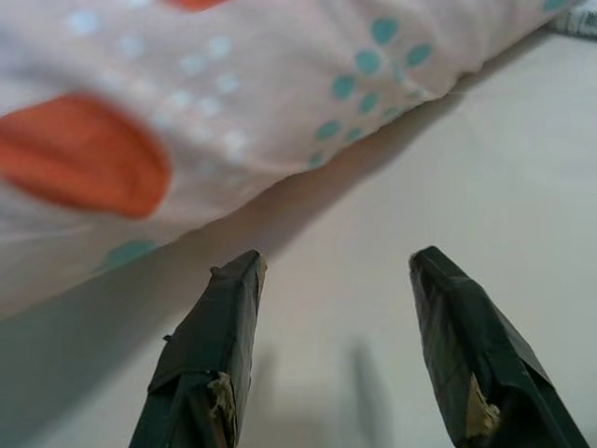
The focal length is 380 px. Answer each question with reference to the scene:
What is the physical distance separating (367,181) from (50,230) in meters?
0.210

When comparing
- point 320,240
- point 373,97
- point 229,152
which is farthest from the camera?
point 320,240

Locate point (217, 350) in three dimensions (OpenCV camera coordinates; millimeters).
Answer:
(-15, 23, 68)

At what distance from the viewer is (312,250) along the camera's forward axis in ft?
0.882

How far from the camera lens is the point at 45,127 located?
4.75 inches

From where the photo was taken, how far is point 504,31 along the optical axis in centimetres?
25.2

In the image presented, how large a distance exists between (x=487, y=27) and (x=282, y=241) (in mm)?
193

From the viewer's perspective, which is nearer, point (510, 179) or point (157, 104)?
point (157, 104)

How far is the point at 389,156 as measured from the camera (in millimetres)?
293

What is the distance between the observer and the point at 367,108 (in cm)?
21.3

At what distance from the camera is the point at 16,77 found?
115 millimetres

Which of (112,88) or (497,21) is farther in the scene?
(497,21)

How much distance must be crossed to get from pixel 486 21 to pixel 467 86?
0.084 m

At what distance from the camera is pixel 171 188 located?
0.159m

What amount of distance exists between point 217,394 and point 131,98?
10.6 cm

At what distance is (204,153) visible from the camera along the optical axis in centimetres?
15.2

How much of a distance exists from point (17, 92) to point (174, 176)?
58mm

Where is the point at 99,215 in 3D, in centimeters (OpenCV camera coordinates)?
(-7.5, -0.2, 14.0)

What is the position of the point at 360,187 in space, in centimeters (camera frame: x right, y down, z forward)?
(4.6, -2.5, 28.6)

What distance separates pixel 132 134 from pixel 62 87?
0.082ft

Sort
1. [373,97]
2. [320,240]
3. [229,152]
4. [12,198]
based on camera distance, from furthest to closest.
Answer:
[320,240] → [373,97] → [229,152] → [12,198]

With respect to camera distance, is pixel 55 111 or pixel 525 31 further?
pixel 525 31

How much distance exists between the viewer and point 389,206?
269 mm
